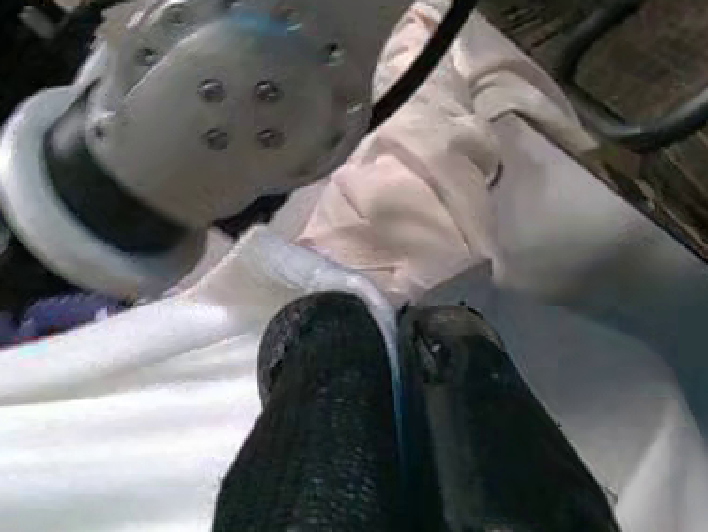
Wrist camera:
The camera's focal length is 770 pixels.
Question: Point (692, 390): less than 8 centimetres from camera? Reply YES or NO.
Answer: NO

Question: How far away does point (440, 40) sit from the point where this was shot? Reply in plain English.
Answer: The depth is 21.9 centimetres.

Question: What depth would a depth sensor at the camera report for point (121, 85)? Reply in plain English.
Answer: Estimated at 16.9 centimetres.

